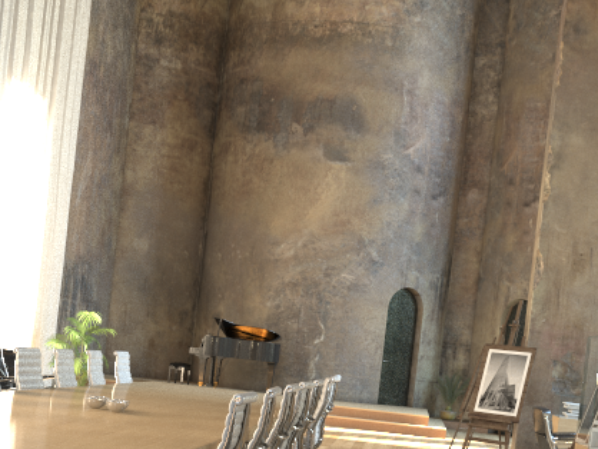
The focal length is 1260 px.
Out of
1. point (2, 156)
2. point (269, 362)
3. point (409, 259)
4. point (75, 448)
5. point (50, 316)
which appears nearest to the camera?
point (75, 448)

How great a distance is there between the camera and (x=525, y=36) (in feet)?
82.1

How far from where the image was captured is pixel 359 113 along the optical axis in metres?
24.0

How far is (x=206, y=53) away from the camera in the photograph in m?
25.7

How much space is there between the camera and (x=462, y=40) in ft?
82.7

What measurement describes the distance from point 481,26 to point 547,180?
942cm

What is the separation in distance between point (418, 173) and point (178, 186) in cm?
473

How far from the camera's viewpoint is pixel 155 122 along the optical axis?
24.8 m

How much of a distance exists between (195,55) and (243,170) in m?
2.63

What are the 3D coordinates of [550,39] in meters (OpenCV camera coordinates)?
(4.70, -3.42, 24.47)

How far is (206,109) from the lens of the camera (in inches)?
1013

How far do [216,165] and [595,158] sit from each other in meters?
10.2

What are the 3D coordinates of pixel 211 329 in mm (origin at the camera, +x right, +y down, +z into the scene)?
(-1739, 2078, 24727)

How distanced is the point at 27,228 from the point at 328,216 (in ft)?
23.4

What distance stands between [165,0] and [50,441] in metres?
21.1

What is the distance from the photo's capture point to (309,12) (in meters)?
24.3

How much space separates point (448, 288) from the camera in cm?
2534

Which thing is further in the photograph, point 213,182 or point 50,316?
point 213,182

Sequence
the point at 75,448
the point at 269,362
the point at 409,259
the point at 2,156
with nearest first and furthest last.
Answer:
the point at 75,448, the point at 2,156, the point at 269,362, the point at 409,259

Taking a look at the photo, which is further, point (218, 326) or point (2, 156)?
point (218, 326)

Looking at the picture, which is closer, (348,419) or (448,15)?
(348,419)

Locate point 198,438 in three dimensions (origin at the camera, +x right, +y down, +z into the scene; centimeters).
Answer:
(-45, 95, 552)

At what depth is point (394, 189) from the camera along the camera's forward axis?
2407cm
